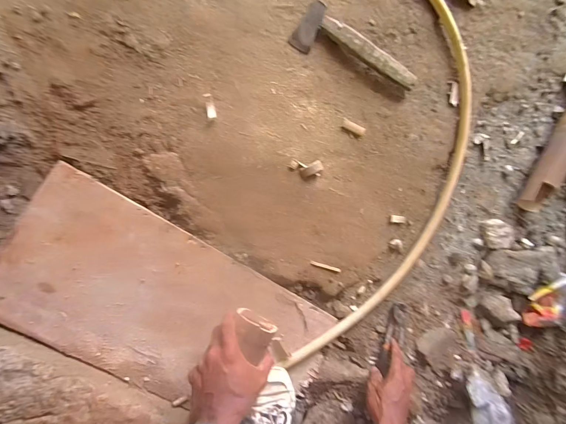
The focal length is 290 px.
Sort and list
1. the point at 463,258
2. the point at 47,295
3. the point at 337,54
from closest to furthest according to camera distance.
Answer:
the point at 47,295, the point at 337,54, the point at 463,258

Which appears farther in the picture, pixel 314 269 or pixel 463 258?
pixel 463 258

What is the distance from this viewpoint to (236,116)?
0.57m

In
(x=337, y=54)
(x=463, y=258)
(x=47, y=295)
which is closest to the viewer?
(x=47, y=295)

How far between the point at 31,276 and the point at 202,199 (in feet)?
1.07

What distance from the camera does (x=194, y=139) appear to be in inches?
22.14

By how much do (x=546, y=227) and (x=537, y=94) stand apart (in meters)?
0.34

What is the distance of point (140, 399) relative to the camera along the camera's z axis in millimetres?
541

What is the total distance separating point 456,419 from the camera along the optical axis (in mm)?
670

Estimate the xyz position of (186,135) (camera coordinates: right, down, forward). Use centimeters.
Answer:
(-18.6, -14.7, 56.2)

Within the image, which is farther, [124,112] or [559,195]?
[559,195]

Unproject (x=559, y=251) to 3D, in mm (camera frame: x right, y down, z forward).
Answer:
(695, 100, 736)

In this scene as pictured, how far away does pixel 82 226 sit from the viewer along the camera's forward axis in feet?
1.74

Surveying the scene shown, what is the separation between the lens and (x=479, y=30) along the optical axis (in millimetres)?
665

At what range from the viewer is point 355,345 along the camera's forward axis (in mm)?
640

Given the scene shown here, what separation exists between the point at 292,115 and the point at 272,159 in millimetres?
102

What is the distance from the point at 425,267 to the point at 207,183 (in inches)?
20.27

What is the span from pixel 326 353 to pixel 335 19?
0.70 metres

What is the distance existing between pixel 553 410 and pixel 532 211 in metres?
0.43

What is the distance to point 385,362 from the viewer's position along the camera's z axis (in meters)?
0.62

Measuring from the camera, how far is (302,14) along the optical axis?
580mm

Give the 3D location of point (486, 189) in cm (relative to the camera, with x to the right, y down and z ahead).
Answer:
(48.6, -5.4, 69.7)

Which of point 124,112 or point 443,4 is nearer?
point 124,112
